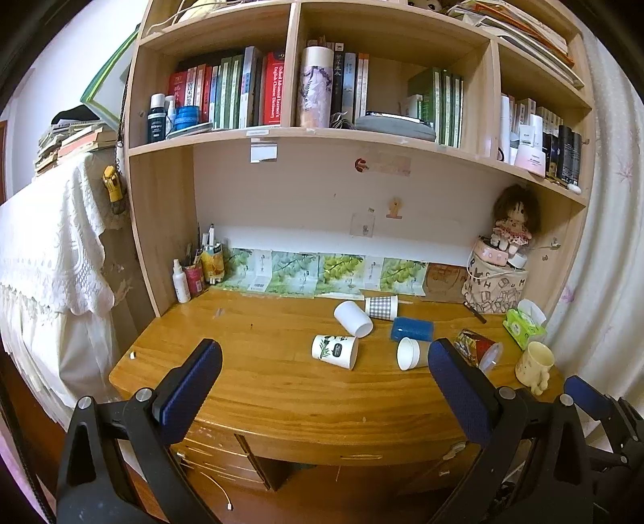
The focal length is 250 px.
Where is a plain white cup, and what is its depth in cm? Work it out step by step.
Location: (352, 319)
Opposite edges: (338, 304), (368, 334)
Size in the image = sqrt((368 - 338)**2 + (334 - 304)**2) = 42 px
Actual size ~ 10.4 cm
Distance from the camera = focal length * actual size / size in the image = 250 * 10.4 / 42 = 61.9 cm
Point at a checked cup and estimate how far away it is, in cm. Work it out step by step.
Location: (381, 307)
Opposite edges: (364, 307), (397, 308)
Size in the image = sqrt((397 - 364)**2 + (308 - 307)**2) = 33 px
Actual size ~ 8.7 cm
Distance from the camera = focal length * actual size / size in the image = 250 * 8.7 / 33 = 65.9 cm
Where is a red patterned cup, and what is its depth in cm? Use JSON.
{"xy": [478, 348], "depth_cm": 45.9}
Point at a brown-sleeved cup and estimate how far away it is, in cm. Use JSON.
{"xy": [409, 354], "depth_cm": 47.2}
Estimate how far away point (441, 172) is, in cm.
64.0
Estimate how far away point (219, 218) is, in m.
0.754
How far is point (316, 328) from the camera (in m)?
0.612
